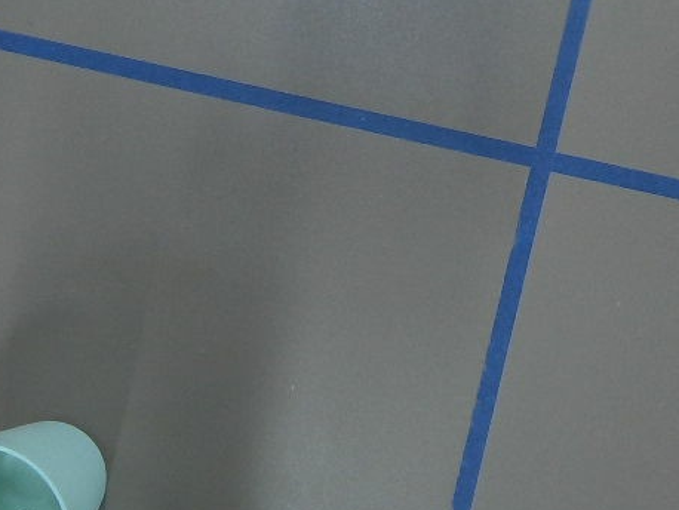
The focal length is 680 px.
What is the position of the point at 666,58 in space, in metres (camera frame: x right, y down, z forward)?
(0.162, -0.098, 0.355)

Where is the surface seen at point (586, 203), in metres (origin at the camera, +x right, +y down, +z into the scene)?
(0.123, -0.025, 0.353)

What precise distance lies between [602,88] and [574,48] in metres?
0.02

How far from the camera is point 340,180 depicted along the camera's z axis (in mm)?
347

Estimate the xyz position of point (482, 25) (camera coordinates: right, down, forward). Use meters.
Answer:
(0.071, -0.114, 0.350)

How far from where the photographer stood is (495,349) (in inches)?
13.83

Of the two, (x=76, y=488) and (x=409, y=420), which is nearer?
(x=76, y=488)

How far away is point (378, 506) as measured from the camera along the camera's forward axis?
34.8 cm

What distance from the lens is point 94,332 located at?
0.34 meters

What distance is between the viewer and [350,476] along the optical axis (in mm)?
347

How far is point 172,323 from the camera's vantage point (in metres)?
0.34

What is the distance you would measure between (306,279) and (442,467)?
118mm

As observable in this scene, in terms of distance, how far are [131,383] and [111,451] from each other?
36 millimetres

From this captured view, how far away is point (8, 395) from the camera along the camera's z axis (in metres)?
0.34

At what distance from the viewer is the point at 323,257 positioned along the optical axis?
346mm

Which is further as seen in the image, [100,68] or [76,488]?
[100,68]

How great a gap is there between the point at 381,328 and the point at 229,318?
3.05 inches

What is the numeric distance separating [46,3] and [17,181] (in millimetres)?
91

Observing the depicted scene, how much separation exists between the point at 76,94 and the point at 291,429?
0.20m

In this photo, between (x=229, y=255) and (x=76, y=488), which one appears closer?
(x=76, y=488)

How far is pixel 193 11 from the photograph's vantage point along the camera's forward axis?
1.124 feet
